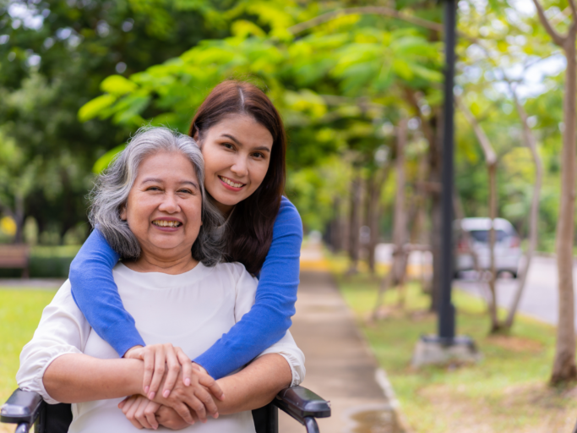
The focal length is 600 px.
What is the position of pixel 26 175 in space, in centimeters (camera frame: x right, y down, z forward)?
(-801, -125, 1856)

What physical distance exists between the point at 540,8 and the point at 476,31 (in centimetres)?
495

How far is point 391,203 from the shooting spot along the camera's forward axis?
32054mm

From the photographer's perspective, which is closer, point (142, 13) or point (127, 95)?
point (127, 95)

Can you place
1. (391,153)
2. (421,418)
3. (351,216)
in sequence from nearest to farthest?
(421,418) < (391,153) < (351,216)

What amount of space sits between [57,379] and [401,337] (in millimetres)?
6865

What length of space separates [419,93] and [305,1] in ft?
8.08

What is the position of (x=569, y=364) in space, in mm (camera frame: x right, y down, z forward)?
(2213, 1159, 4717)

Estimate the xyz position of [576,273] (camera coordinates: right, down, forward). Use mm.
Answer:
(6206, 1229, 12918)

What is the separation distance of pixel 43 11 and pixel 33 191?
791 inches

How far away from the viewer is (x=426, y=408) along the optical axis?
4845 millimetres

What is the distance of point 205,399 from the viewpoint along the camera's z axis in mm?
1822

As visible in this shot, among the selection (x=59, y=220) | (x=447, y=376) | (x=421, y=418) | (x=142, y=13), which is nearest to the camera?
(x=421, y=418)

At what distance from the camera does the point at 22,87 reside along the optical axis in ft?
24.0

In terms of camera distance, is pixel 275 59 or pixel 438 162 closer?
pixel 275 59

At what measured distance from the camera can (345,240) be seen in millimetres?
34272

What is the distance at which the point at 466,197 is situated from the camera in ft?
119

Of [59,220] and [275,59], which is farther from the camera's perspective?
[59,220]

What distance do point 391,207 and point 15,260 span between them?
30.0 m

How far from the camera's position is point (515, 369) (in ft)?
19.3

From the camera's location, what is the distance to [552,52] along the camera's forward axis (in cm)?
720

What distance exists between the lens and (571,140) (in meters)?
4.63

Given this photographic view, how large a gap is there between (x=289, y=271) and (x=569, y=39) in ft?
11.7
